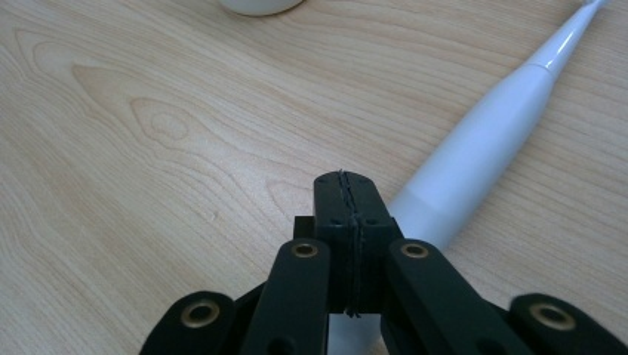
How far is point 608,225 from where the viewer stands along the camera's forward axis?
0.392 feet

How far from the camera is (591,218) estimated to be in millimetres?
121

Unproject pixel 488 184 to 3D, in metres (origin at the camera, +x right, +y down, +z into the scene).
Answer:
(0.067, 0.002, 0.122)

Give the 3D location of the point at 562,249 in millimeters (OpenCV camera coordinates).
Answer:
(92, 26, 118)

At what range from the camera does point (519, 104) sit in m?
0.134

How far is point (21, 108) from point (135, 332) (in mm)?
154

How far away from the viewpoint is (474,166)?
120 mm

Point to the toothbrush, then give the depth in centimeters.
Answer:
(490, 141), 12.5 centimeters

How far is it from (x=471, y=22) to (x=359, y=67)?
0.068 meters

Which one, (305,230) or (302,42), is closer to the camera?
(305,230)

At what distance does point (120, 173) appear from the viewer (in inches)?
6.13

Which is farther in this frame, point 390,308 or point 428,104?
point 428,104

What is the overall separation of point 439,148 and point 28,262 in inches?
7.23

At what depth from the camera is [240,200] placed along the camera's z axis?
0.466 feet

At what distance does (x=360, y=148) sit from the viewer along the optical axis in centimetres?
14.7

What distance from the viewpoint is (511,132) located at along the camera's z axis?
0.420 feet

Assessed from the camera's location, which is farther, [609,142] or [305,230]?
[609,142]

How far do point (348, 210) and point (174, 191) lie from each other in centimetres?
9.6
